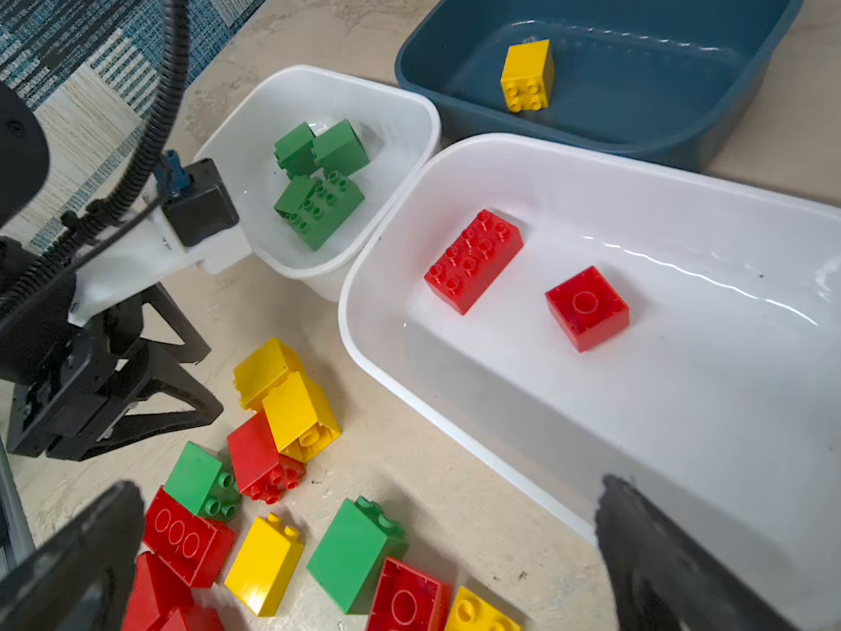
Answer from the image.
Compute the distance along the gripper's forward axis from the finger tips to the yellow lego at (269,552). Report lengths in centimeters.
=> 11.2 centimeters
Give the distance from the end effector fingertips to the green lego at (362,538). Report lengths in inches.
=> 7.0 inches
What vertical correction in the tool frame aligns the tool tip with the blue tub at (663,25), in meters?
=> up by 0.068 meters
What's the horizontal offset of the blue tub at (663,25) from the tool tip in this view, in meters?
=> right by 0.223 meters
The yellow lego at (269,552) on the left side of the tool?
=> yes
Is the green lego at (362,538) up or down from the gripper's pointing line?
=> down
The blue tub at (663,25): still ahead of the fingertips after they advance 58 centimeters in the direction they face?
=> no
